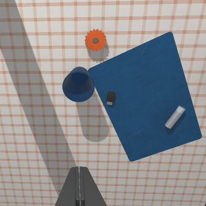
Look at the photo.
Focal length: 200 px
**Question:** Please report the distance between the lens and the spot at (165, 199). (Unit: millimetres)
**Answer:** ~702 mm

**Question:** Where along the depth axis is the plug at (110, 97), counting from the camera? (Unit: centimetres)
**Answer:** ~53.1 cm

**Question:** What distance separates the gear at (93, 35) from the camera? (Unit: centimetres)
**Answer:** ~45.6 cm

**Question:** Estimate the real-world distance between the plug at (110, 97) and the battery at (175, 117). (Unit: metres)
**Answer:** ~0.178 m

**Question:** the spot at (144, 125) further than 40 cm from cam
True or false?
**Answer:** true

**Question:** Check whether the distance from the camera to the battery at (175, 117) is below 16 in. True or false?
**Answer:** false

